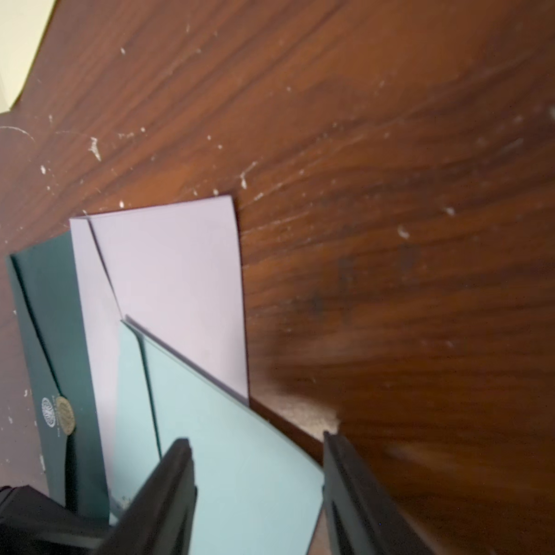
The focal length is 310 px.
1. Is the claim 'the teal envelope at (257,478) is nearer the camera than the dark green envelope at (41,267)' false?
No
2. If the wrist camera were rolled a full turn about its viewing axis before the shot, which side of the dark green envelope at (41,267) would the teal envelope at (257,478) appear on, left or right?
Right
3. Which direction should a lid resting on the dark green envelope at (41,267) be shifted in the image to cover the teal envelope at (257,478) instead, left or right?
Right
